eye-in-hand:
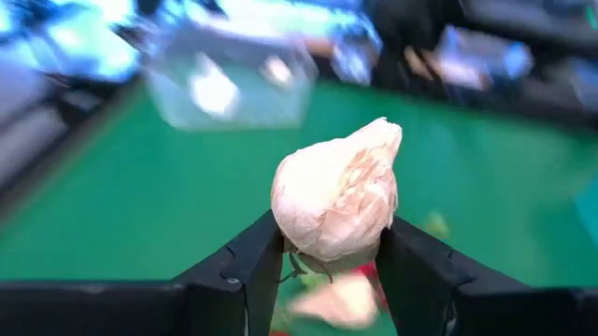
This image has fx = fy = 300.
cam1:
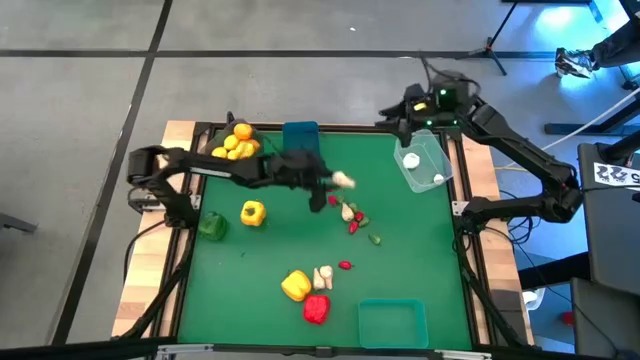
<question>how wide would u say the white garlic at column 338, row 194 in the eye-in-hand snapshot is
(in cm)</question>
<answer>3.8</answer>
